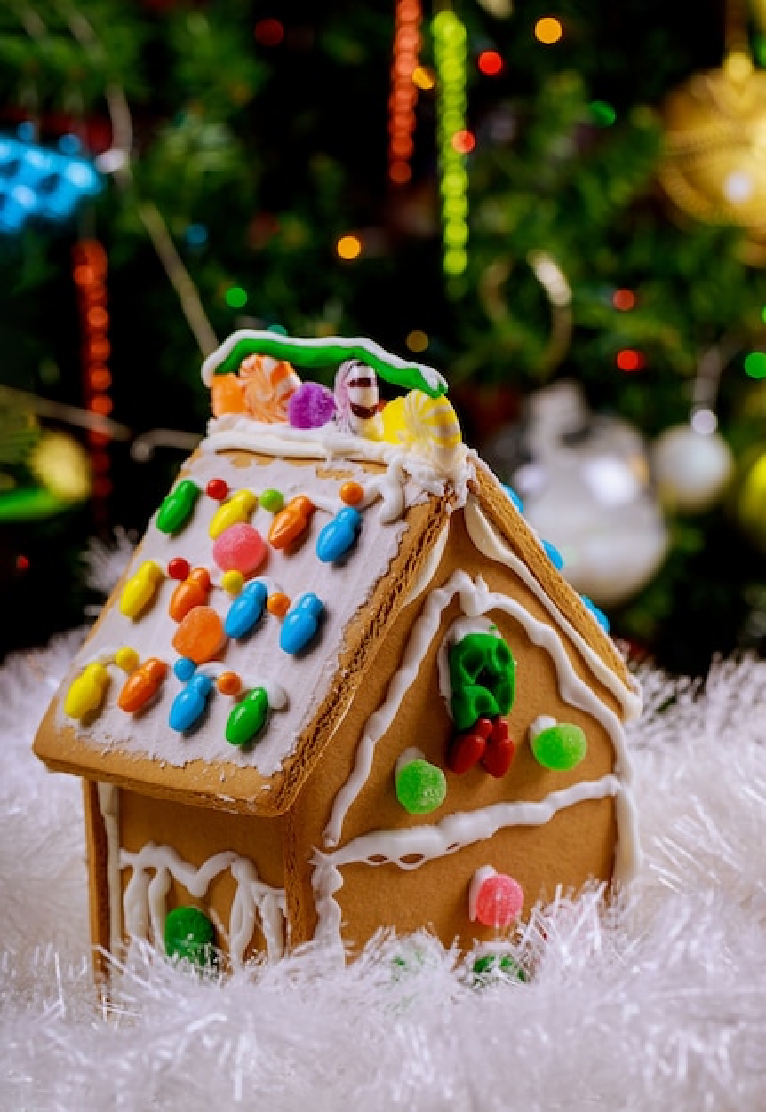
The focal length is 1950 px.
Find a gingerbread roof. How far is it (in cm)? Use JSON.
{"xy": [287, 576], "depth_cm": 55.2}
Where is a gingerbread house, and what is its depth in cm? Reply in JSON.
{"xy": [338, 683], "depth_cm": 52.2}
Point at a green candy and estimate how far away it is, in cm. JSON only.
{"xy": [322, 357], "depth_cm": 57.0}
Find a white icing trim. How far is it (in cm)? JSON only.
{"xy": [443, 841], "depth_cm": 55.5}
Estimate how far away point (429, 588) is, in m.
0.549
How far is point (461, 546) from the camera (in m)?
0.556
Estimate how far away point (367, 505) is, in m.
0.547
